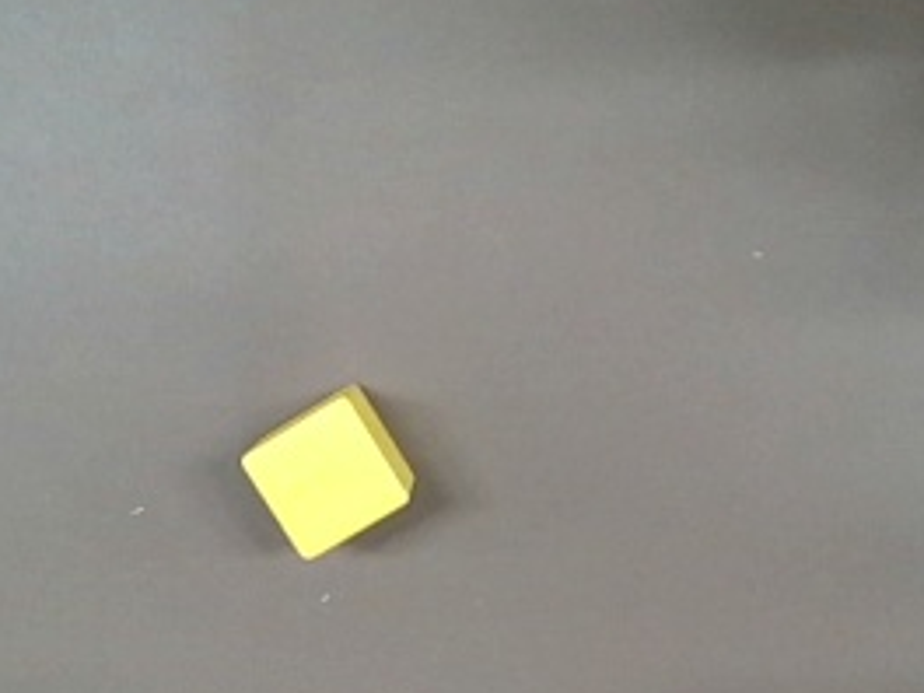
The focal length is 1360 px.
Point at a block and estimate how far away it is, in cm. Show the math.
Pixel: (334, 474)
Edge pixels: (271, 508), (391, 436)
Size in the image = √((391 - 271)² + (508 - 436)²) = 140 px
Physical size ≈ 5.5 cm
Depth = focal length × physical size / size in the image = 1360 × 5.5 / 140 = 53.4 cm
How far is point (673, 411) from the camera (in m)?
0.569
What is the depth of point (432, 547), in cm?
58.5
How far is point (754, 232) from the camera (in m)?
0.553
